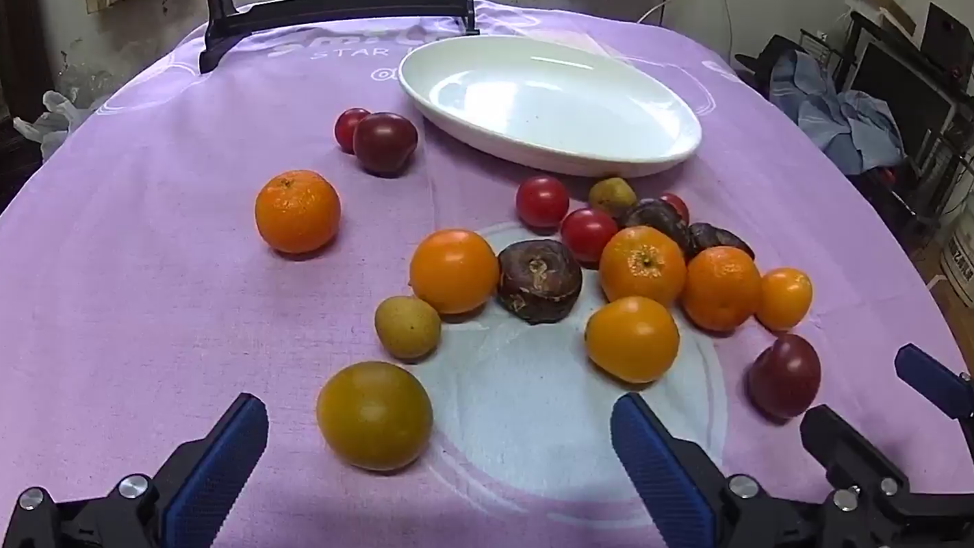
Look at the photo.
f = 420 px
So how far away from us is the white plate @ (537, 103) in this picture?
I'd estimate 13 inches.
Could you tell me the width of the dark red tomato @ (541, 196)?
roughly 1 inch
